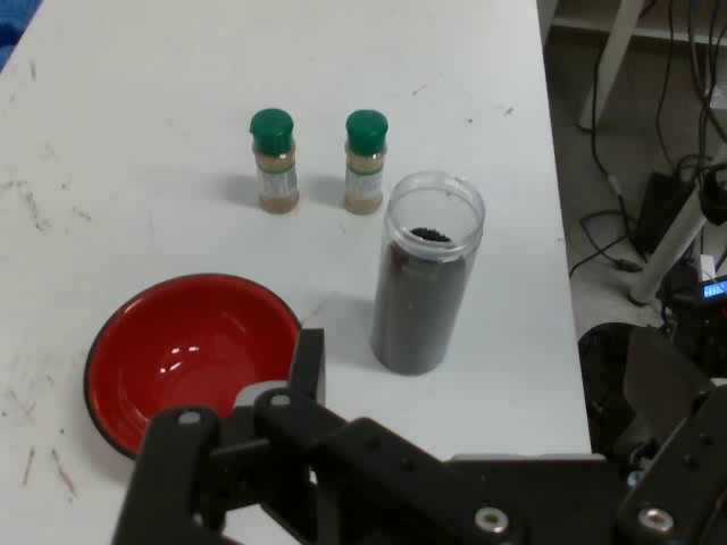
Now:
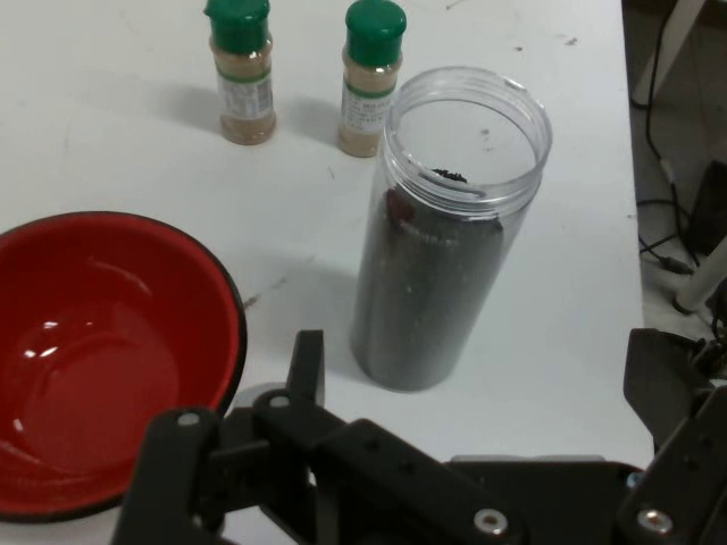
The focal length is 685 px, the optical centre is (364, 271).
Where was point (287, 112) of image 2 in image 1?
[305, 187]
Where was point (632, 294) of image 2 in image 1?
[563, 295]
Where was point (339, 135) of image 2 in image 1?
[345, 201]
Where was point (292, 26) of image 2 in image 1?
[300, 120]
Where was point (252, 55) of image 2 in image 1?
[283, 156]
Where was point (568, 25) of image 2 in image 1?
[505, 98]
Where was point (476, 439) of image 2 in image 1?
[463, 403]
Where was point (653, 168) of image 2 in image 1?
[602, 183]
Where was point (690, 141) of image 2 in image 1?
[632, 156]
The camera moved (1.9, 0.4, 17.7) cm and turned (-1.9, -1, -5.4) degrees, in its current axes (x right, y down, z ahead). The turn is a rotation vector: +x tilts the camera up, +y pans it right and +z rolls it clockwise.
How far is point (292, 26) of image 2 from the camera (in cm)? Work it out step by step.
Match in image 1: (300, 120)
Lens distortion: small
Corrected for the turn = (300, 120) rotated by (1.9, 1, 5.4) degrees = (327, 91)
Parallax in y = 91 - 26 = 65 px
Pixels from centre = 91 - 271 = -180 px
Depth = (focal length * move down - pixels from centre * move ahead) / parallax = (685 * 0.4 - (-180) * 17.7) / 65 = (274 - (-3186)) / 65 = 3460 / 65 = 53.2 cm
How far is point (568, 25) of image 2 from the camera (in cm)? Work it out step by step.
Match in image 1: (505, 98)
Lens distortion: small
Corrected for the turn = (505, 98) rotated by (1.9, 1, 5.4) degrees = (536, 88)
Parallax in y = 88 - 25 = 63 px
Pixels from centre = 88 - 271 = -183 px
Depth = (focal length * move down - pixels from centre * move ahead) / parallax = (685 * 0.4 - (-183) * 17.7) / 63 = (274 - (-3239.1)) / 63 = 3513.1 / 63 = 55.8 cm
